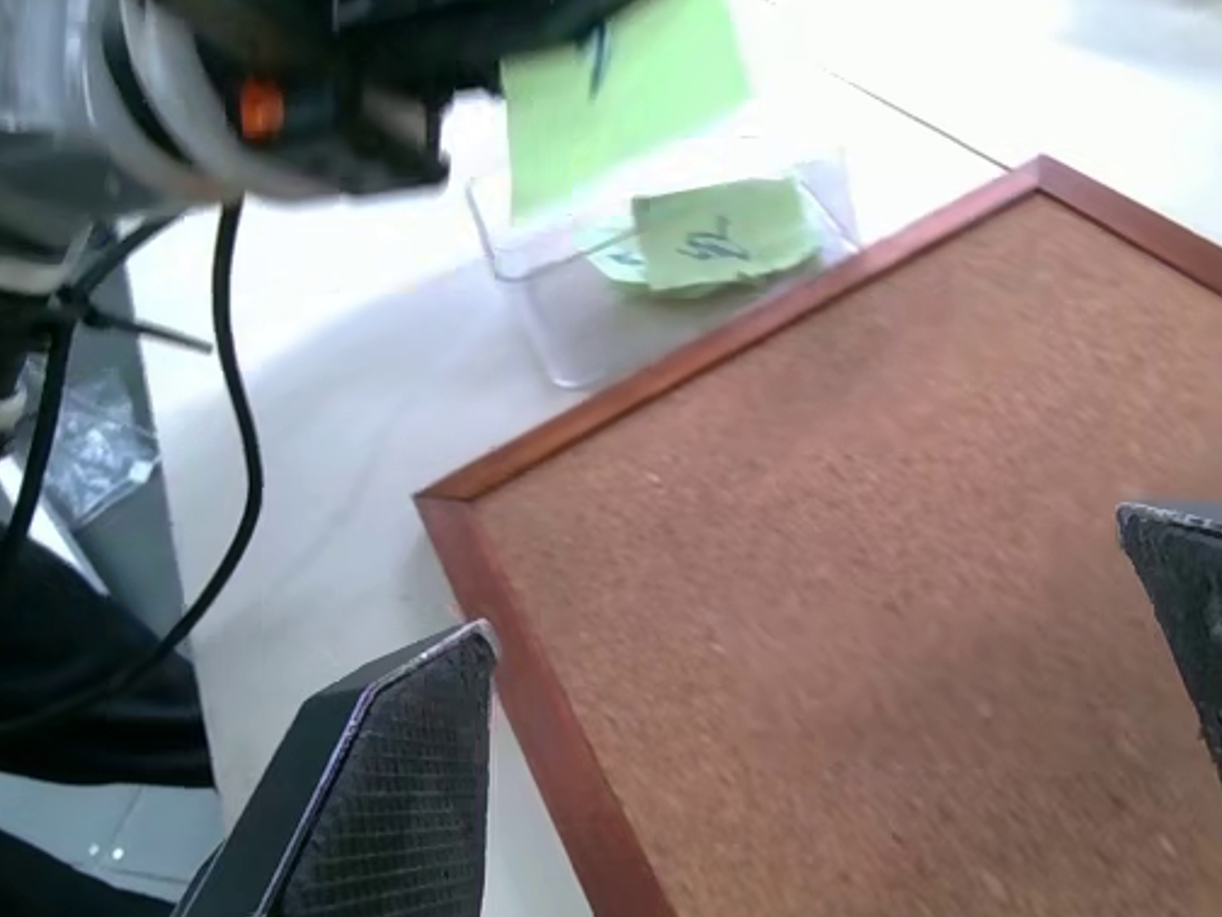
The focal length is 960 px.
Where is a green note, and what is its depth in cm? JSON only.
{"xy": [655, 78], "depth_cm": 17.6}
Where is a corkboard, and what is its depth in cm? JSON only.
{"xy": [842, 692], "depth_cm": 26.8}
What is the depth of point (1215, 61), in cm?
43.1
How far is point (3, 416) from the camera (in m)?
0.28
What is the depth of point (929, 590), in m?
0.28
